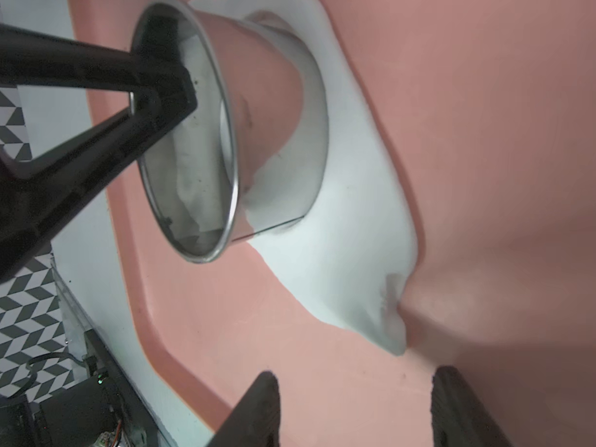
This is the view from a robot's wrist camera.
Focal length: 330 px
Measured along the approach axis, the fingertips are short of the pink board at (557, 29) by 0.3 inches.
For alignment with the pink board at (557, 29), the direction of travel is right.
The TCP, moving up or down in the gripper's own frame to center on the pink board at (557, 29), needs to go 3.4 inches up.
